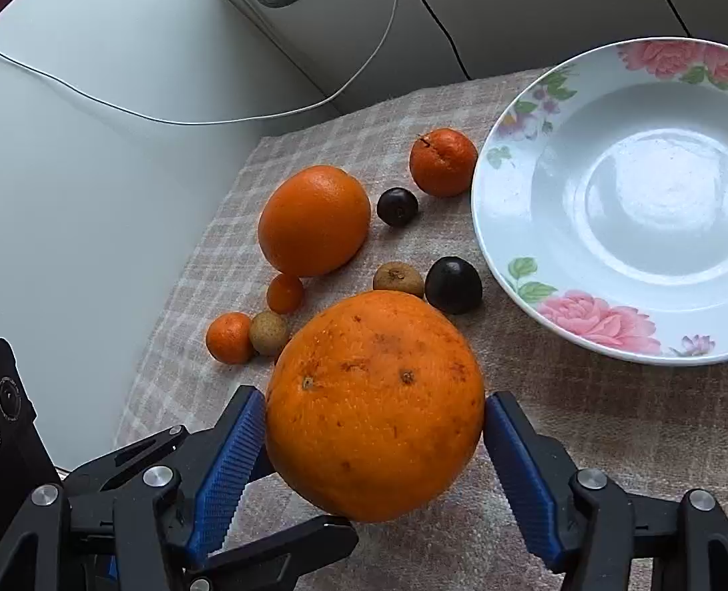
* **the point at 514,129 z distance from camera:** 18.8 centimeters.
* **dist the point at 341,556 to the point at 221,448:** 5.4 centimeters.
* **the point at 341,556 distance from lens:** 10.7 centimeters.
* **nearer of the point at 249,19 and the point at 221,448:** The point at 221,448.
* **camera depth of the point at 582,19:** 28.2 centimeters.
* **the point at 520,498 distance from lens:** 8.1 centimeters.
